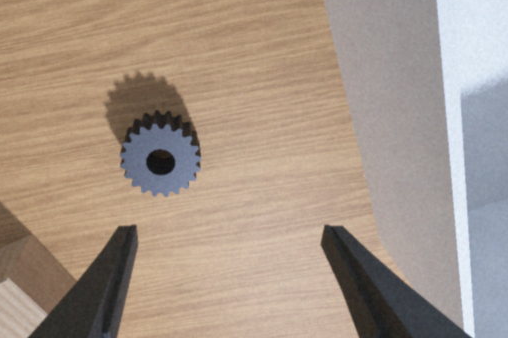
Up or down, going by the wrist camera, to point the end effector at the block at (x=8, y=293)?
down
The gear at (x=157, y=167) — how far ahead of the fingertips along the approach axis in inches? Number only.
3.0
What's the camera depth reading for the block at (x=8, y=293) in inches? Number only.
7.6
